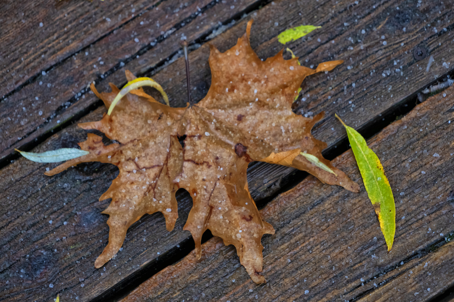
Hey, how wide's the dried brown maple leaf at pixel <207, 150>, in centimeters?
Around 19.6 centimetres
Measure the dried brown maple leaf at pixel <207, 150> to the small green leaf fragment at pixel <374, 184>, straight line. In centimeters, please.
Around 12.7 centimetres
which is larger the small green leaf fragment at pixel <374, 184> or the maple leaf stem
The small green leaf fragment
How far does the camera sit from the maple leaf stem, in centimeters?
Around 27.5 centimetres
